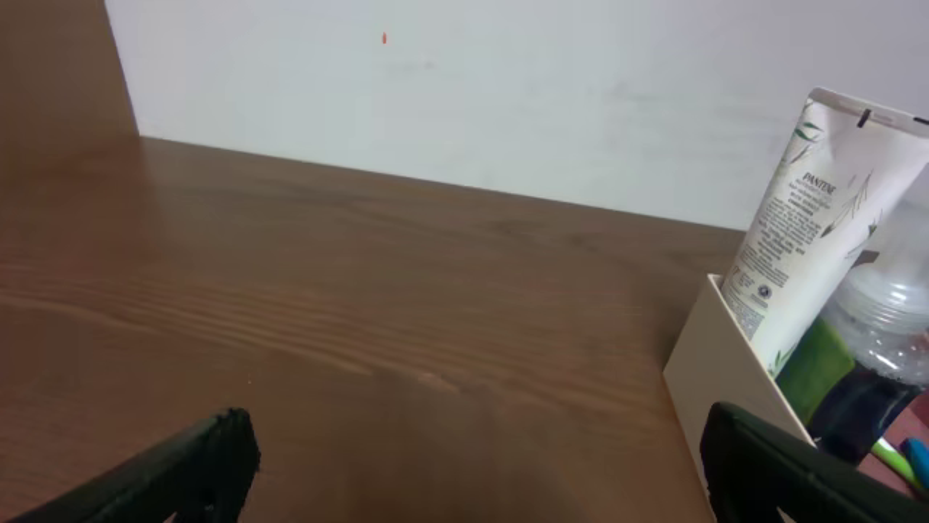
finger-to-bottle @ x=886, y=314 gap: 26 centimeters
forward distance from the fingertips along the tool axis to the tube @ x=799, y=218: 16 centimeters
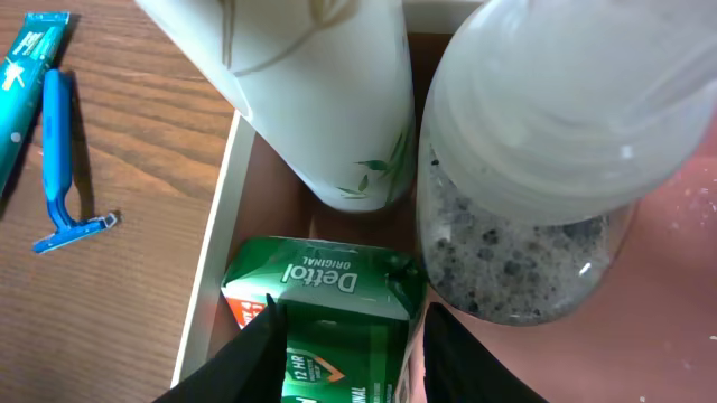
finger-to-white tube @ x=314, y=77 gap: 7 centimeters
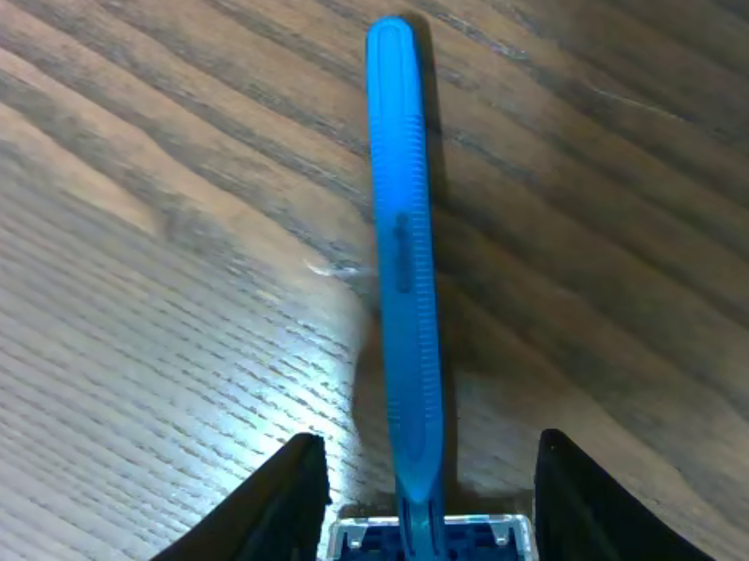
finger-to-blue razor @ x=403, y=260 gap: 4 centimeters
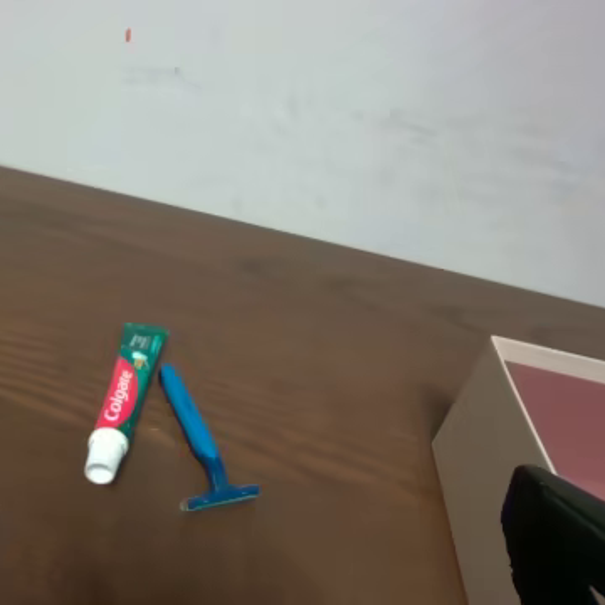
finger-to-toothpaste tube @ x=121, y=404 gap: 23 centimeters
